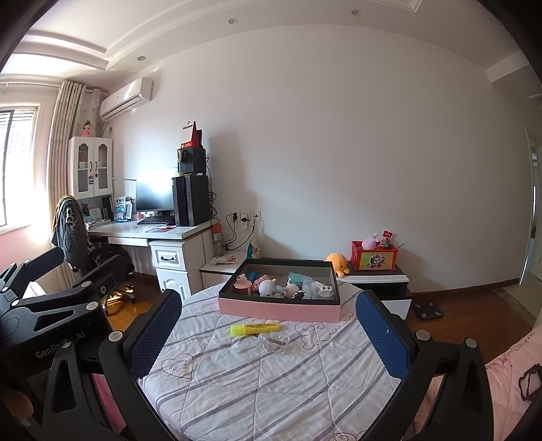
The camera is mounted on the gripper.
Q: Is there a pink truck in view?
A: No
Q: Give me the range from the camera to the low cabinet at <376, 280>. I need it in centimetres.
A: 122 cm
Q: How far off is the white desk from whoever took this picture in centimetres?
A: 132 cm
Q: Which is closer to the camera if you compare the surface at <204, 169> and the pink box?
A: The pink box
